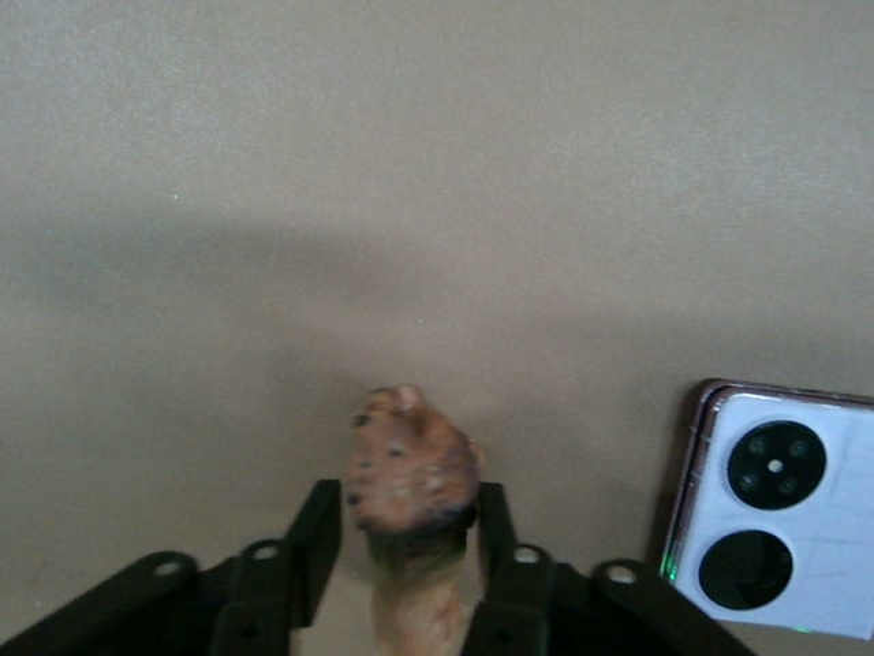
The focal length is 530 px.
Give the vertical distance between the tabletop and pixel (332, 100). 0.000 m.
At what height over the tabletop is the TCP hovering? 0.032 m.
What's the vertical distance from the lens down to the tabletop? 0.180 m.
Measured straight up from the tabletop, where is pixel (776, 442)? 0.018 m.
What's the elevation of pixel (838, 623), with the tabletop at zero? 0.017 m.
